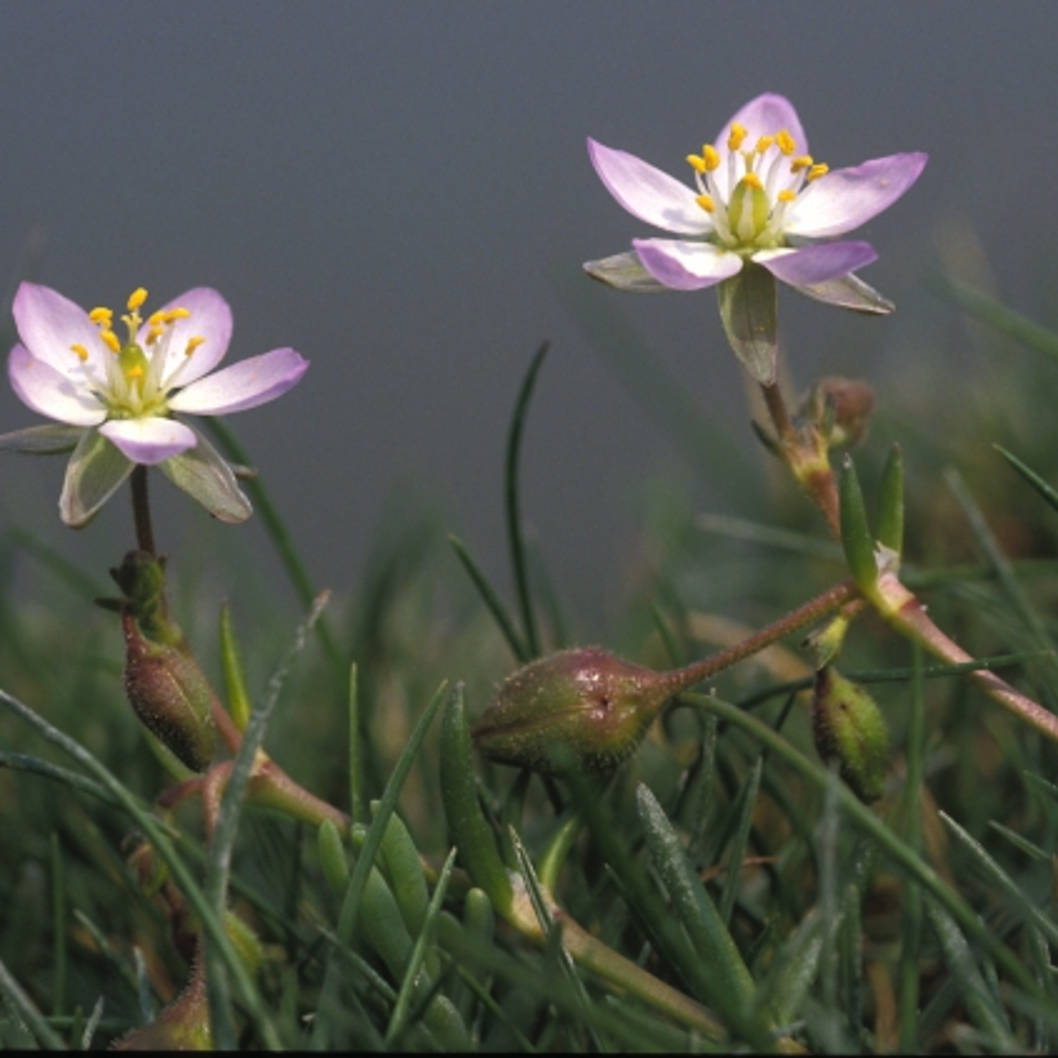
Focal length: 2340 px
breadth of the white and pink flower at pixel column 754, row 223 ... 0.6 inches
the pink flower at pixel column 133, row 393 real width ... 0.4 inches
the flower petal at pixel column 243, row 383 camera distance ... 3.7 inches
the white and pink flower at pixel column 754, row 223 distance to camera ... 3.8 inches
